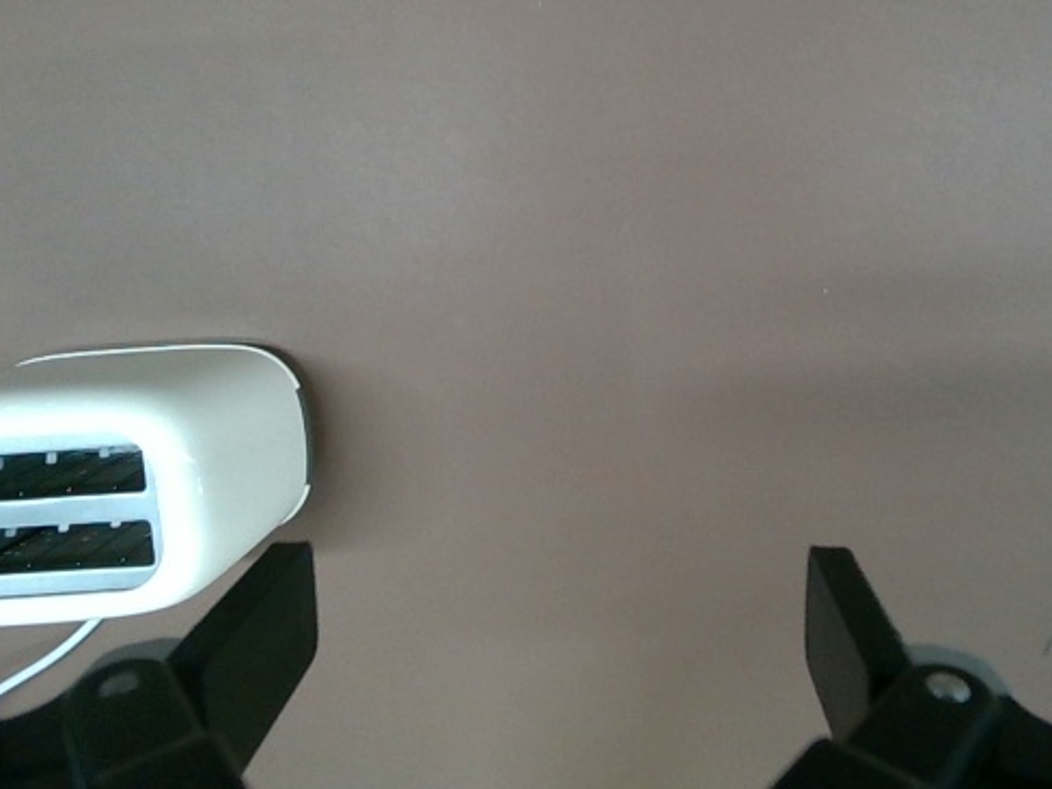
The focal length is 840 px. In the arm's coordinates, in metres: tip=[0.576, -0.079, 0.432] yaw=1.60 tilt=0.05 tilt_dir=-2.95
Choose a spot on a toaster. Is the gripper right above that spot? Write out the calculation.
Toaster: pixel (102, 477)
Going straight down, the gripper lands at: (605, 346)
Gap right in the picture ≈ -0.293 m
Gap up in the picture ≈ -0.057 m
Picture right, in the arm's axes = (cos(yaw), sin(yaw)) = (cos(1.60), sin(1.60)) = (-0.029, 1.000)
Picture up, in the arm's axes = (-sin(yaw), cos(yaw)) = (-1.000, -0.029)
Move = gap right · picture right + gap up · picture up = -0.293 · (-0.029, 1.000) + (-0.057) · (-1.000, -0.029) = (0.065, -0.291) m
Target = tip + move = (0.576, -0.079) + (0.065, -0.291) = (0.641, -0.370) m
Distance to move = √(0.065² + (-0.291)²) = 0.298 m
Lined up (within 0.02 m)? 0.298 ≥ 0.02, so no
